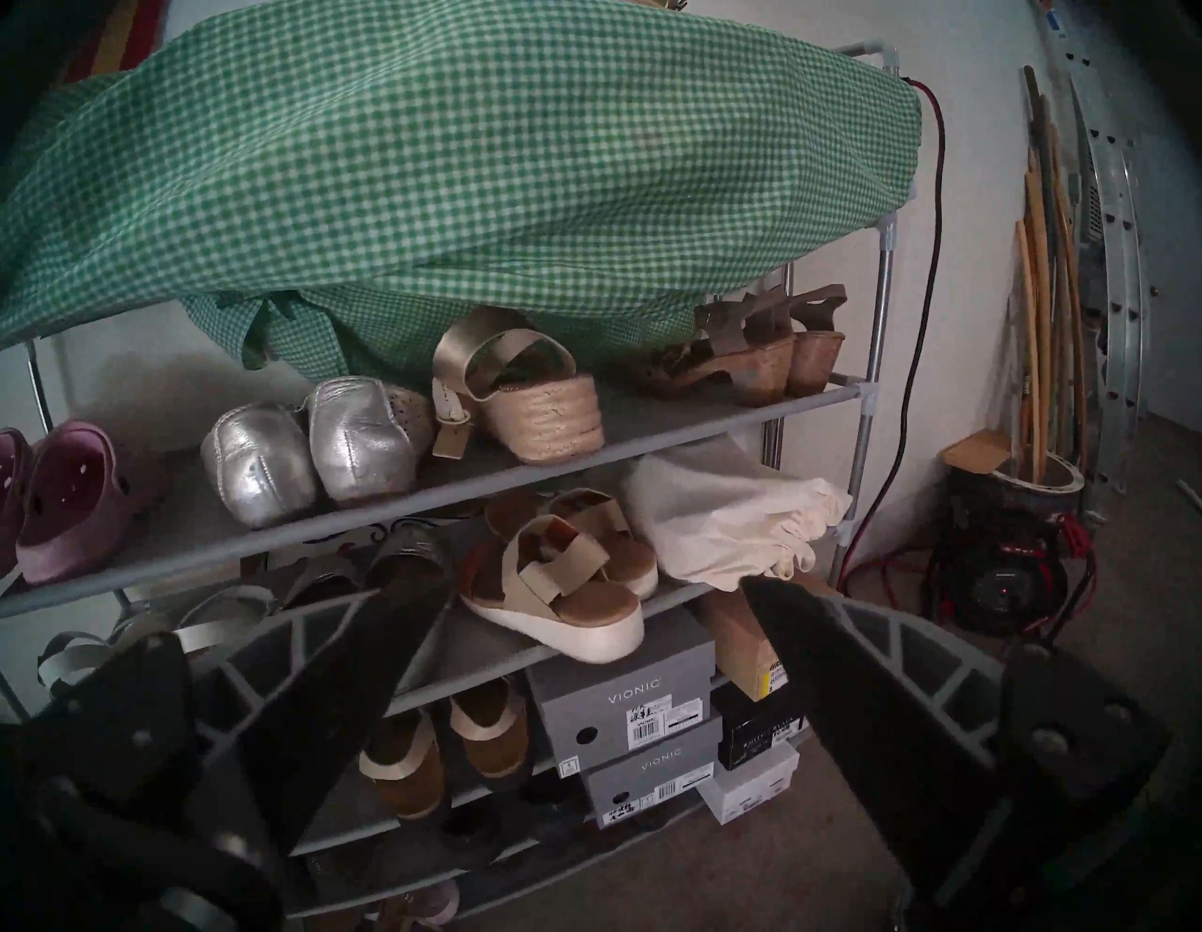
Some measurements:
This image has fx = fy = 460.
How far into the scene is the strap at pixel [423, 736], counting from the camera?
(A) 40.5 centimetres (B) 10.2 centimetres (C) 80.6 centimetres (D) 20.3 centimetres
A
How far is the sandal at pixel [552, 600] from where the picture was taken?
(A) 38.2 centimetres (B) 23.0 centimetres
A
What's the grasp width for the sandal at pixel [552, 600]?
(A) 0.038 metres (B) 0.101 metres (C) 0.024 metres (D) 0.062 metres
B
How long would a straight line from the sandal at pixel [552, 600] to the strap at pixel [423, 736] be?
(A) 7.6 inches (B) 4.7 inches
A
